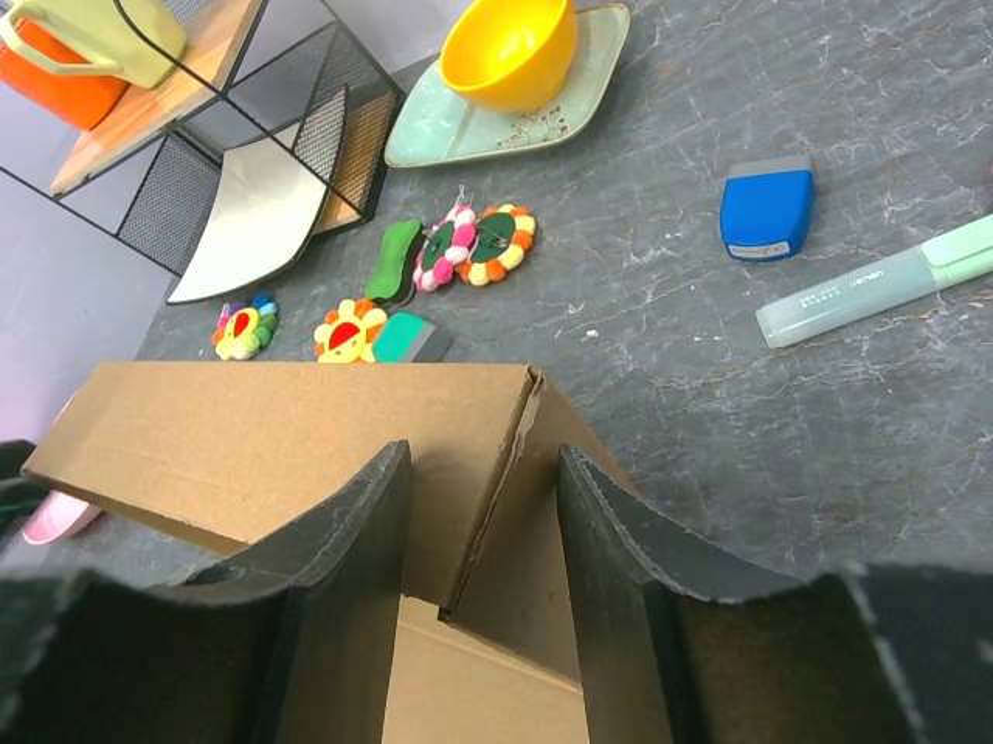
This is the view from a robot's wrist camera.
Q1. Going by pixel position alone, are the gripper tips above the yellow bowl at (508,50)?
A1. No.

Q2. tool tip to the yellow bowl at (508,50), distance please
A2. 0.429 meters.

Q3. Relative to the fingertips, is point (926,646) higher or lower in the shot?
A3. Lower.

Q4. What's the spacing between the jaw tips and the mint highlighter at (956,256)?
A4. 0.237 meters.

